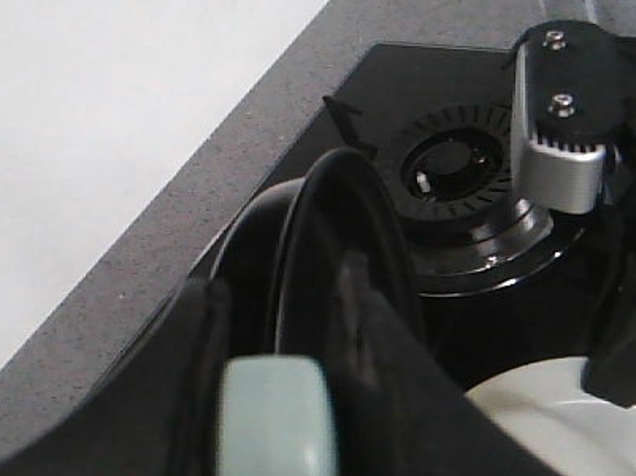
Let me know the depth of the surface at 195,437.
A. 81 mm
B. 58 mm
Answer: A. 81 mm
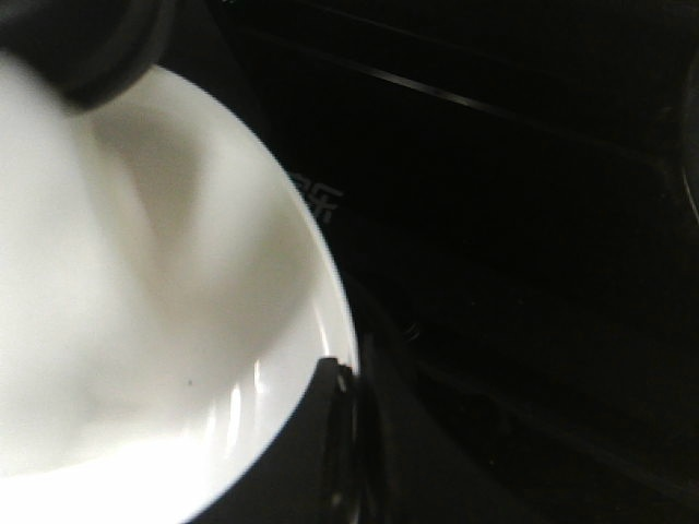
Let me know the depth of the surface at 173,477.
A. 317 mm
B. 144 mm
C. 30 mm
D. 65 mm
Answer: B. 144 mm
